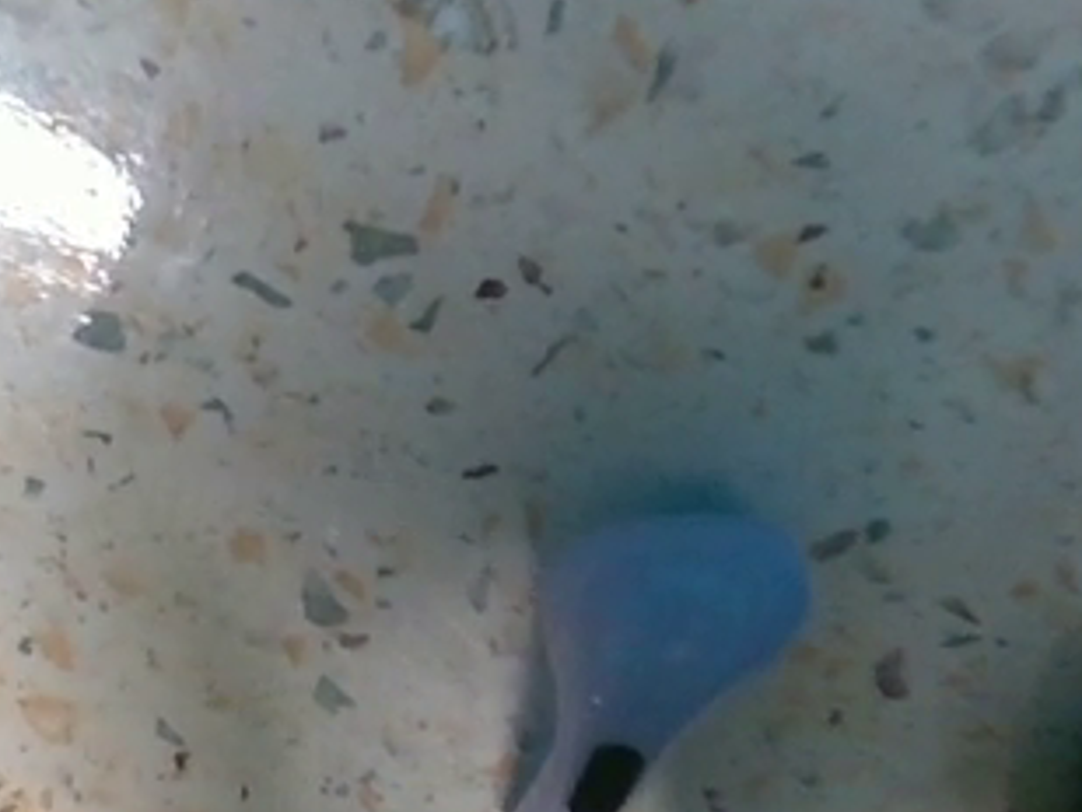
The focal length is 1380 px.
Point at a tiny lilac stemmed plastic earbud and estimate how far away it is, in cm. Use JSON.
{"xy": [663, 607], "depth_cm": 8.4}
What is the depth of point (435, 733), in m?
0.10
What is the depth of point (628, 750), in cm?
8.4
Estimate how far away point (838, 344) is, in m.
0.08
